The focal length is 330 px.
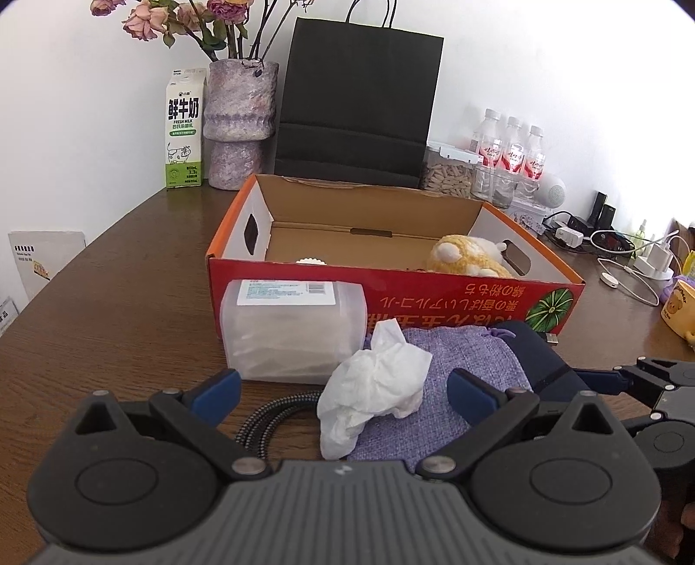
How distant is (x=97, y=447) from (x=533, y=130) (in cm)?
80.7

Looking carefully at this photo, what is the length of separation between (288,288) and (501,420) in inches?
5.56

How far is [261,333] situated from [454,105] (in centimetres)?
63.5

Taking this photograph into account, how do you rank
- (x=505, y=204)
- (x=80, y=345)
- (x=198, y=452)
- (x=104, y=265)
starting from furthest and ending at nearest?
(x=505, y=204) > (x=104, y=265) > (x=80, y=345) > (x=198, y=452)

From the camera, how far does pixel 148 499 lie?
42mm

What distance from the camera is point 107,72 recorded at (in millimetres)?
465

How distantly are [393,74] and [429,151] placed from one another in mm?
151

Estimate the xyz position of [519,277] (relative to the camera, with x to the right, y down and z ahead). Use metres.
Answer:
(0.210, -0.016, 0.350)

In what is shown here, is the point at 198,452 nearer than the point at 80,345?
Yes

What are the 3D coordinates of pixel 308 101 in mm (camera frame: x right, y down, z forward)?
(-61, -318, 476)

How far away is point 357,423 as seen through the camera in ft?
0.49

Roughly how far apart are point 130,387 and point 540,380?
0.929ft

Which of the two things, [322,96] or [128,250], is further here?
[322,96]

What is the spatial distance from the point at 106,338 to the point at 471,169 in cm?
60.3

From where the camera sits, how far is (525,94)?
54.8 centimetres

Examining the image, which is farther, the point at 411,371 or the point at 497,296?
the point at 497,296

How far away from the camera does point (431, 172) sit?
0.55 metres

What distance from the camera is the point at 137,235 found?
365mm

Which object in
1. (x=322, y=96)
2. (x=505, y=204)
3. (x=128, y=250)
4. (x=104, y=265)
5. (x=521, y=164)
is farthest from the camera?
(x=521, y=164)

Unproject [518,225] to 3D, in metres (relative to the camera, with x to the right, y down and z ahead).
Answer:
(0.220, -0.083, 0.362)

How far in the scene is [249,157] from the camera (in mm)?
531

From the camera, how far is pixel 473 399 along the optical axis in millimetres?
108

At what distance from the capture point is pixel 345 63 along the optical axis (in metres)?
0.44
